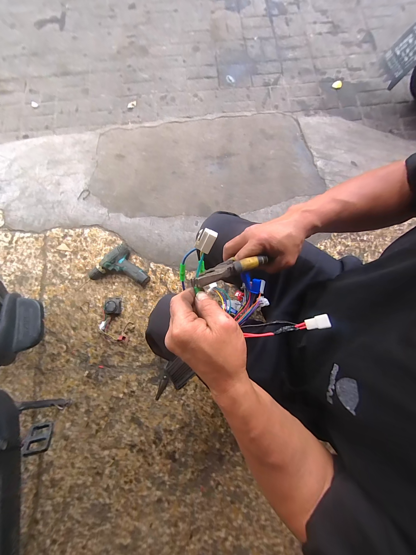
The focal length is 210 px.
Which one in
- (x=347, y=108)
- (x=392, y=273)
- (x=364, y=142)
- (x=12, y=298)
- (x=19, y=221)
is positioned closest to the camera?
(x=392, y=273)

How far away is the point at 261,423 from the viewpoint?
21.6 centimetres

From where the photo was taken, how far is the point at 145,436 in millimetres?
734

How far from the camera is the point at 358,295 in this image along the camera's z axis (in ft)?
0.840

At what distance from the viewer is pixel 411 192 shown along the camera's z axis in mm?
291

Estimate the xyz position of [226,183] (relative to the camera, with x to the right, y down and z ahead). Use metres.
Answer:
(0.087, -0.435, 0.972)

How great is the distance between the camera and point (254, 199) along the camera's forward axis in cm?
94.2

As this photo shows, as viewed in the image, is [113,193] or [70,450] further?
[113,193]

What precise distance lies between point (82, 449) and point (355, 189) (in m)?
1.063

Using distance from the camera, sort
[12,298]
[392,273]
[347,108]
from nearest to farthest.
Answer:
[392,273], [12,298], [347,108]

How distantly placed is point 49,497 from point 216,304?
98.7 cm

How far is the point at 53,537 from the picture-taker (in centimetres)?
67.6

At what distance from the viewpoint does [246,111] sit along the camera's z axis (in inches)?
46.35

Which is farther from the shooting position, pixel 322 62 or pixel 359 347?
pixel 322 62

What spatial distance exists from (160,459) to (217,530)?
0.877ft

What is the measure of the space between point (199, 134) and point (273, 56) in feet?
2.365

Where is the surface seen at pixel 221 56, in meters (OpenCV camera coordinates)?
(0.083, -1.324, 1.253)

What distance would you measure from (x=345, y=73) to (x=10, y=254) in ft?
6.524

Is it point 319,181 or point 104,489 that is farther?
point 319,181

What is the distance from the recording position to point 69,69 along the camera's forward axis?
1266 mm

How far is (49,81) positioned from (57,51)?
28.2cm

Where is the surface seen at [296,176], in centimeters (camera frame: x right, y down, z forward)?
(41.5, -47.8, 98.6)

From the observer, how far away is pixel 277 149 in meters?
1.041
